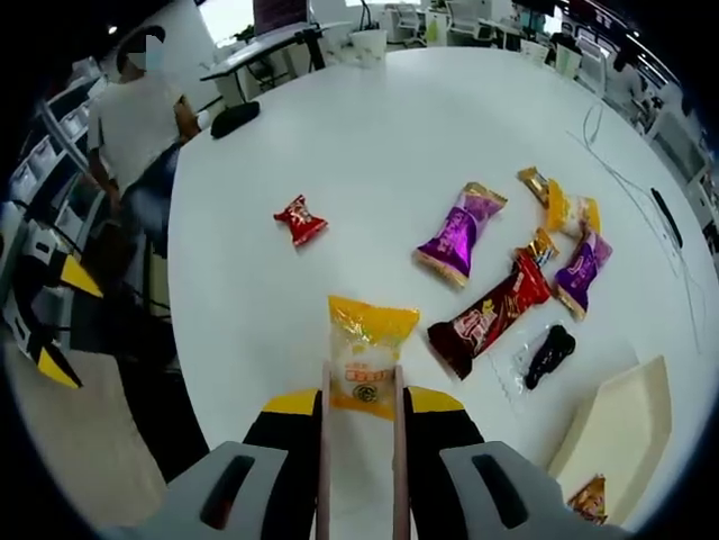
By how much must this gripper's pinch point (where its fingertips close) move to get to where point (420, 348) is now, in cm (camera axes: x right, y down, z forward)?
(2.4, -1.2, 1.3)

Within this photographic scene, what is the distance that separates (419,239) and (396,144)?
118mm

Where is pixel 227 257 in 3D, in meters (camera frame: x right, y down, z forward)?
(-0.124, -0.019, 0.192)

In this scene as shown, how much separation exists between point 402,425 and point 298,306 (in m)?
0.11

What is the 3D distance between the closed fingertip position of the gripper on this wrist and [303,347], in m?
0.06

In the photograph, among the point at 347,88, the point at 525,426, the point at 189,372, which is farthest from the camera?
the point at 347,88

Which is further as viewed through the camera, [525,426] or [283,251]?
[283,251]

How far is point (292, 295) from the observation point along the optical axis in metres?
0.17

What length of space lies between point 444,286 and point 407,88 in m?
0.32

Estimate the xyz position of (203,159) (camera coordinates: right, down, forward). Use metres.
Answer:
(-0.259, -0.193, 0.286)

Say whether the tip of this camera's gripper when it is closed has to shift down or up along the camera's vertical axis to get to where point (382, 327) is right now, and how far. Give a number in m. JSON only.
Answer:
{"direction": "up", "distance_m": 0.028}

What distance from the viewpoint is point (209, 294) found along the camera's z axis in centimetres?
18.0

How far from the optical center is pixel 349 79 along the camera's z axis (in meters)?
0.31

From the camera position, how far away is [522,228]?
0.16 m

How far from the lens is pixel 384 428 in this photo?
124 mm

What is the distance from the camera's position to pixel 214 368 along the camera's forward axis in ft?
0.50

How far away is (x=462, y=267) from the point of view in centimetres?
14.4

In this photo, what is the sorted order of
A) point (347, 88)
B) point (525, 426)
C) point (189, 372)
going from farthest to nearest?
point (347, 88), point (189, 372), point (525, 426)

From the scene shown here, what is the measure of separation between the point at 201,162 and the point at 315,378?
36.8 cm

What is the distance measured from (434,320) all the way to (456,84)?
379mm

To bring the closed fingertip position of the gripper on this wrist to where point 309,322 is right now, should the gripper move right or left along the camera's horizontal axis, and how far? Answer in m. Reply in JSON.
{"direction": "left", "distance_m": 0.048}

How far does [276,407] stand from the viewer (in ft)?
0.26

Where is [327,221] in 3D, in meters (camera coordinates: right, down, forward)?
(-0.029, -0.047, 0.188)

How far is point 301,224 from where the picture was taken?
177mm

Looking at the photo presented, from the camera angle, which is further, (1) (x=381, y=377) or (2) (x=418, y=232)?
(2) (x=418, y=232)

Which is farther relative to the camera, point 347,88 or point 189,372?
point 347,88

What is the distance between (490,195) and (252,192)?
227 millimetres
